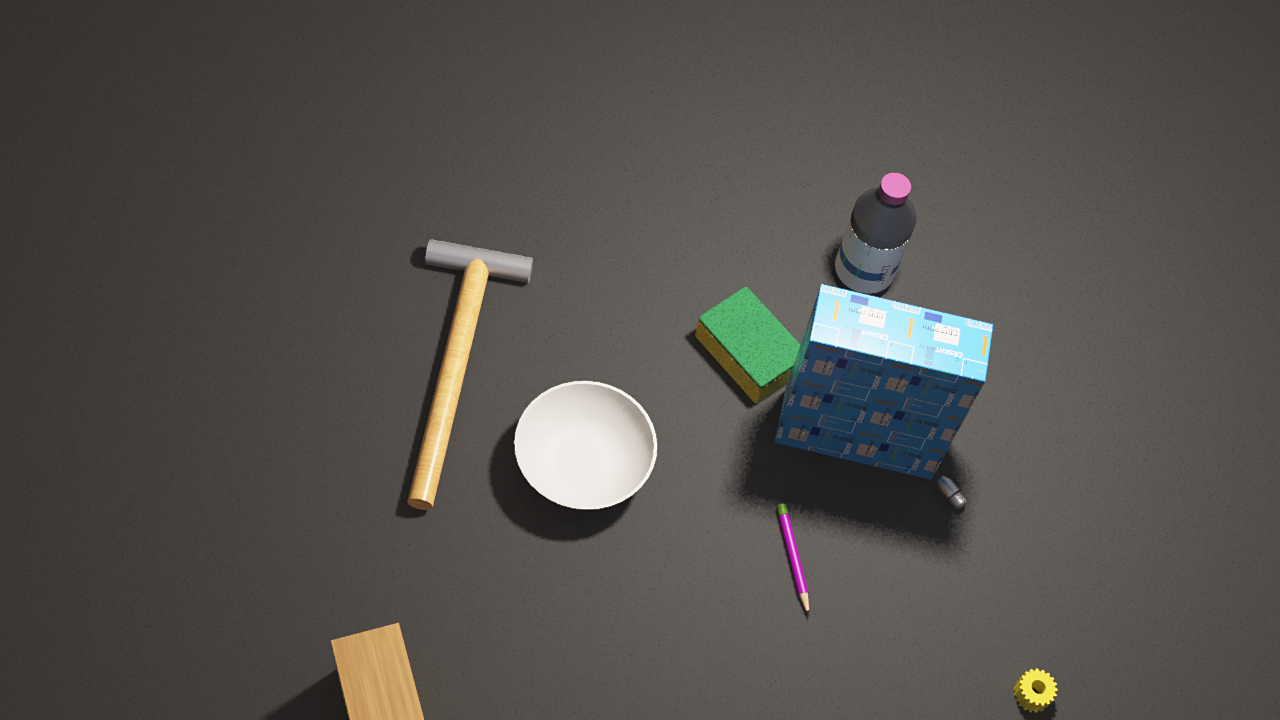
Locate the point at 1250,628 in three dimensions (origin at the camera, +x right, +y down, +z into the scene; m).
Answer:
(0.604, 0.265, 1.723)

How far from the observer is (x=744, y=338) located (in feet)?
5.867

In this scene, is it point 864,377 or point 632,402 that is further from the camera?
point 632,402

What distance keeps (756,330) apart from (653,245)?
0.542 ft

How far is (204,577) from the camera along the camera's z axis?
1.655 meters

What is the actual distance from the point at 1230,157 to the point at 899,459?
23.42 inches

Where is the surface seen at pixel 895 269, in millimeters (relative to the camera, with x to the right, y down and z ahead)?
(269, -95, 1835)

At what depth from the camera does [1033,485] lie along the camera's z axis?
70.06 inches

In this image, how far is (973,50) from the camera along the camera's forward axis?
2.052 meters

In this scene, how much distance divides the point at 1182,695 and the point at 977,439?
0.321 metres

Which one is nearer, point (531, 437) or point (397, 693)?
point (397, 693)

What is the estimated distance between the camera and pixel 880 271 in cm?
181.9

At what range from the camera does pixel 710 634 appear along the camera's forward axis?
5.483 ft

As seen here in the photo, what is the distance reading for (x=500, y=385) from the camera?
1782 millimetres

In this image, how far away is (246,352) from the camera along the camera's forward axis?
1775mm

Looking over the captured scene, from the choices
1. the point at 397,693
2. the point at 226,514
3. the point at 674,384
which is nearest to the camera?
the point at 397,693

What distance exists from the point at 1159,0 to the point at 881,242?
0.607 metres

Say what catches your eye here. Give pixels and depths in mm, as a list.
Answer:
- gear (1040, 685): 1662 mm
- plug (950, 492): 1749 mm
